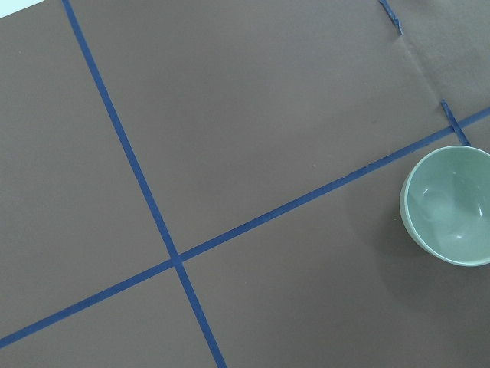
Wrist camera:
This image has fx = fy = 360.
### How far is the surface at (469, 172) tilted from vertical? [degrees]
About 37 degrees

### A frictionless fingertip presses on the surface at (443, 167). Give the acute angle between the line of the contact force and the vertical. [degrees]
About 47 degrees

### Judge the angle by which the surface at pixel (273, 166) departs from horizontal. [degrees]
About 0 degrees

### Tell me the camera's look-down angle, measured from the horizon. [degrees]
About 81 degrees

